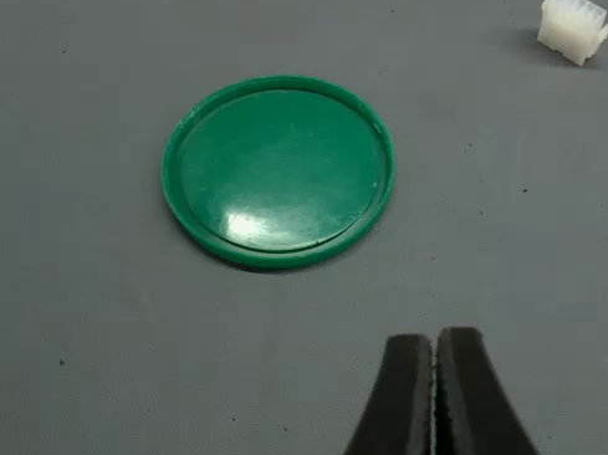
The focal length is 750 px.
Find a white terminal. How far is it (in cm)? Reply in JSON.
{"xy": [575, 24], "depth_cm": 32.5}
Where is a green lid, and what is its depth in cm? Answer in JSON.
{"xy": [279, 170], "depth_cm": 29.0}
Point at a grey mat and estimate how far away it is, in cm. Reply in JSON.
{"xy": [598, 257], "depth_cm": 27.7}
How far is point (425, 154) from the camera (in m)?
0.30
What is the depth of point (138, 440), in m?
0.23
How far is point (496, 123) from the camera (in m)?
0.31
